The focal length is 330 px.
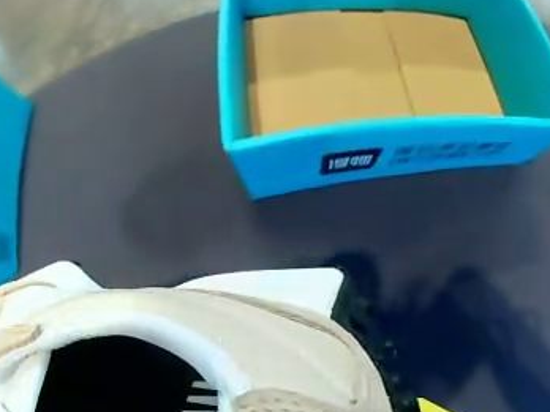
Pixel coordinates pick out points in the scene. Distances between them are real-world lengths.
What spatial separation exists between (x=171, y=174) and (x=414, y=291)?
1.085ft

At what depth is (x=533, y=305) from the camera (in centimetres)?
32.4

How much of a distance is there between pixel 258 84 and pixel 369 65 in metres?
0.149

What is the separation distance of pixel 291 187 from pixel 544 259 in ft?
1.154

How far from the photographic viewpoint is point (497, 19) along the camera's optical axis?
36.0cm

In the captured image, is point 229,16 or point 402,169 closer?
point 229,16

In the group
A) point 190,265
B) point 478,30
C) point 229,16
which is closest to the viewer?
point 229,16

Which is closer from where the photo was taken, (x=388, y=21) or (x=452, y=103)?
(x=452, y=103)

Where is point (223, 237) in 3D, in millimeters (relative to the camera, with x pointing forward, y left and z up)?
(384, 60, -34)

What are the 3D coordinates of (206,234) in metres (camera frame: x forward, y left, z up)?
(0.387, 0.082, -0.030)

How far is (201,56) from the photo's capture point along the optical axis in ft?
1.497

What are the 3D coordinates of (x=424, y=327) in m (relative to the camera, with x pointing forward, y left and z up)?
(0.336, -0.169, -0.139)

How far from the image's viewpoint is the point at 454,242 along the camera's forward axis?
0.356 metres

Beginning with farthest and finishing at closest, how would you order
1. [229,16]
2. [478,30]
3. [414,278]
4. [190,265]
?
[478,30], [190,265], [414,278], [229,16]

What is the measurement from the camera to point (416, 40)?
0.429 meters

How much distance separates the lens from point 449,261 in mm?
352

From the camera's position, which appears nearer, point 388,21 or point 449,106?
point 449,106

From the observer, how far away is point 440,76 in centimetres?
41.0

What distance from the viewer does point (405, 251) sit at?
360 mm

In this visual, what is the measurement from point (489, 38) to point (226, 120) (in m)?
0.416

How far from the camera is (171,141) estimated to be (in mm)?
424

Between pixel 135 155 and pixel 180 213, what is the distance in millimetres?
116

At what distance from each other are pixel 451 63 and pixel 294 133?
32.5 centimetres
